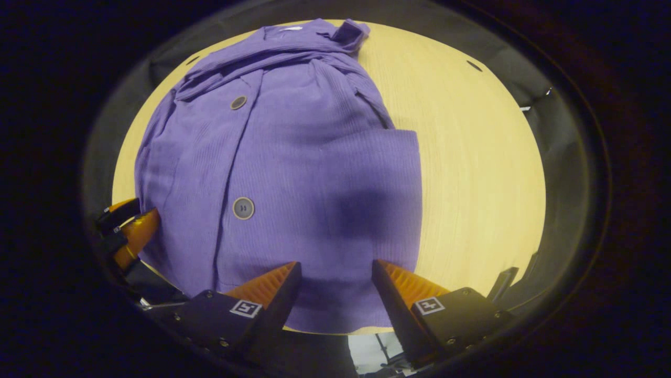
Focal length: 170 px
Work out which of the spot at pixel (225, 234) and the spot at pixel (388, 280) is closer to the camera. spot at pixel (388, 280)
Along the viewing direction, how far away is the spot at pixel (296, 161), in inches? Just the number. 5.6
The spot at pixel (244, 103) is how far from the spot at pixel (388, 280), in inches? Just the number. 9.8
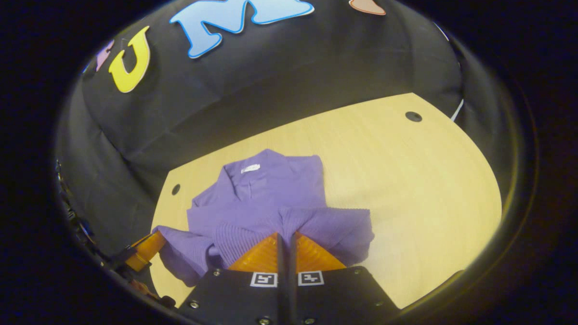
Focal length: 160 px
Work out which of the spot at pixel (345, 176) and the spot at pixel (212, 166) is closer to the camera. spot at pixel (345, 176)
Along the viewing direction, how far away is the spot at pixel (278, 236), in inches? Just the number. 5.1
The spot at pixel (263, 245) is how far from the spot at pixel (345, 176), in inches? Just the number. 9.4
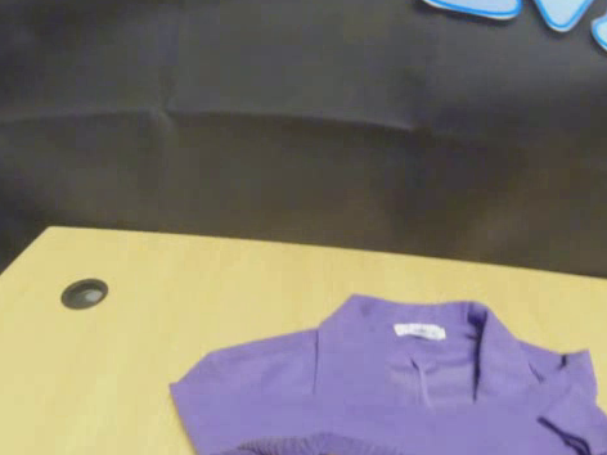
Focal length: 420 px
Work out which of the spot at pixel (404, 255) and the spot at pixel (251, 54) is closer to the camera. spot at pixel (251, 54)
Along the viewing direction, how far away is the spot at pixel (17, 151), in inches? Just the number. 23.9
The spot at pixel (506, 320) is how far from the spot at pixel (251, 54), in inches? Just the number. 20.3
